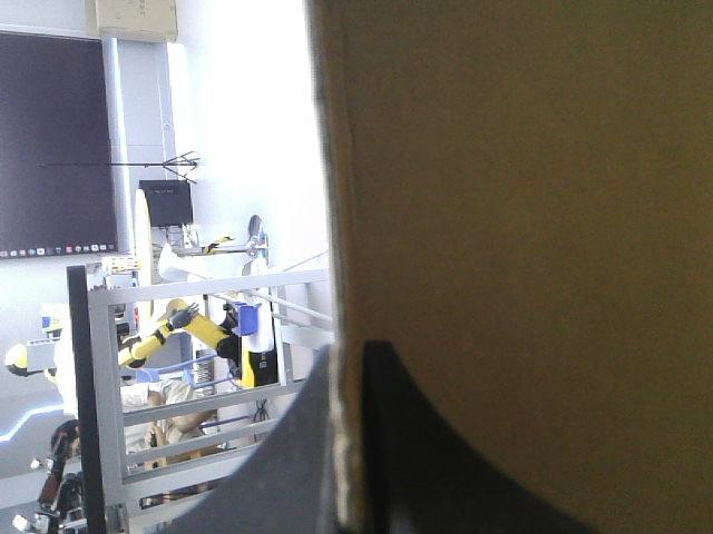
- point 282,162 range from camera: 3.2 m
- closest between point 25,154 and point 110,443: point 110,443
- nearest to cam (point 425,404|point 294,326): point 425,404
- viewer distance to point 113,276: 4.1 m
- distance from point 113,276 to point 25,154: 1.6 m
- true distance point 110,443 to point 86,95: 4.5 m
